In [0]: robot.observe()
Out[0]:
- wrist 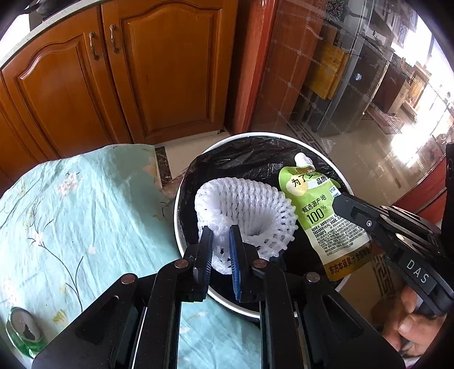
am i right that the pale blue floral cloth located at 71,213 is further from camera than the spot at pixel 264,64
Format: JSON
{"value": false}
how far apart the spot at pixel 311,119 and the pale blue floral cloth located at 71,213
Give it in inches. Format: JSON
{"value_in": 21.3}
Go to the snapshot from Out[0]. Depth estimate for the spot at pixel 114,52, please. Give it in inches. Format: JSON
{"value_in": 14.4}
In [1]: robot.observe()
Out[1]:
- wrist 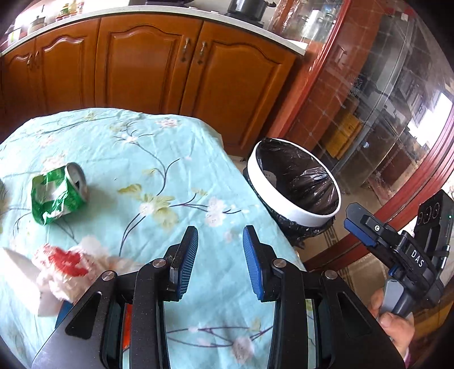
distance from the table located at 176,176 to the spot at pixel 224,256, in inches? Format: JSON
{"value_in": 5.1}
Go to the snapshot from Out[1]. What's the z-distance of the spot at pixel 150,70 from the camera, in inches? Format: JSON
{"value_in": 23.6}
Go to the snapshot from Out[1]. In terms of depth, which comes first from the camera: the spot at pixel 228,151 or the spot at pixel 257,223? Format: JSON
{"value": "spot at pixel 257,223"}
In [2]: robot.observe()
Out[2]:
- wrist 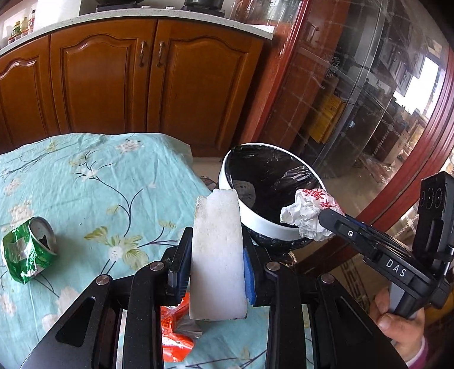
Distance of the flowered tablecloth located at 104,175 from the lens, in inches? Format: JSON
{"value_in": 9.5}
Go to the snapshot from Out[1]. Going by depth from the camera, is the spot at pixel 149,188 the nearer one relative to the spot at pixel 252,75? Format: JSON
{"value": true}
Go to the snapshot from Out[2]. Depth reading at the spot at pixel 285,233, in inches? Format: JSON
{"value_in": 9.2}
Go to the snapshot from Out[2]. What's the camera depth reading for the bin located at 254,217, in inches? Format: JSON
{"value_in": 9.2}
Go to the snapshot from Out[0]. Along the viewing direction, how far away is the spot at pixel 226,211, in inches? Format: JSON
{"value_in": 5.0}
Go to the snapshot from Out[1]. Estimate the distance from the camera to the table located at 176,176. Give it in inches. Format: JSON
{"value_in": 9.8}
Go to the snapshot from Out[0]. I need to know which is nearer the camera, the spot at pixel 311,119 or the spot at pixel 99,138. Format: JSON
{"value": "spot at pixel 311,119"}
